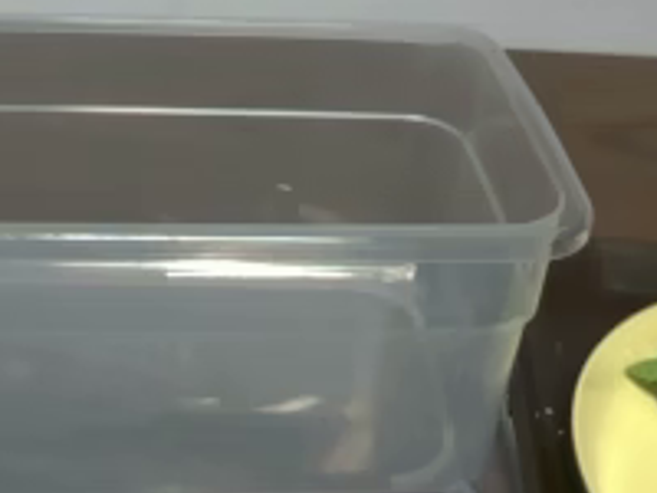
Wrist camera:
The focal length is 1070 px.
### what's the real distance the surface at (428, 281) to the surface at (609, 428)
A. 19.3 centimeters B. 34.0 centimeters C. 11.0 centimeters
C

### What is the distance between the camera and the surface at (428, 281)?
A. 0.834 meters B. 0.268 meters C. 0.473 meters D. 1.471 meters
B

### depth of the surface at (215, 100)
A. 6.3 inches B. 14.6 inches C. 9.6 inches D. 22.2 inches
B

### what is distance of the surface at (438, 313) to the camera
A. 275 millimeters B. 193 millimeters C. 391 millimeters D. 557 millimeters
A

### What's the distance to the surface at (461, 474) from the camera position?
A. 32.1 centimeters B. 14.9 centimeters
A

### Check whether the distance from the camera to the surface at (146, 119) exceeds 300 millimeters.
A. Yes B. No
A

